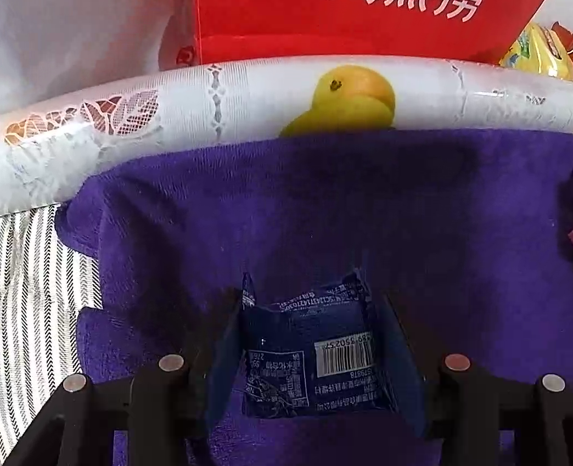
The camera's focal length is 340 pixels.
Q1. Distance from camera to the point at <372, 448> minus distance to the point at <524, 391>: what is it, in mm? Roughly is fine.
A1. 65 millimeters.

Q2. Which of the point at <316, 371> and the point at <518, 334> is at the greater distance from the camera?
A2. The point at <518, 334>.

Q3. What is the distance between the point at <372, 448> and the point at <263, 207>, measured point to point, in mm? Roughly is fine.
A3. 123 millimeters.

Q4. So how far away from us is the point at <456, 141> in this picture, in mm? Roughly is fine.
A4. 167 millimeters.

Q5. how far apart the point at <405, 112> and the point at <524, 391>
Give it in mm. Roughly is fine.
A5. 130 millimeters.

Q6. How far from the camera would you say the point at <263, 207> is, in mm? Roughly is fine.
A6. 156 millimeters.

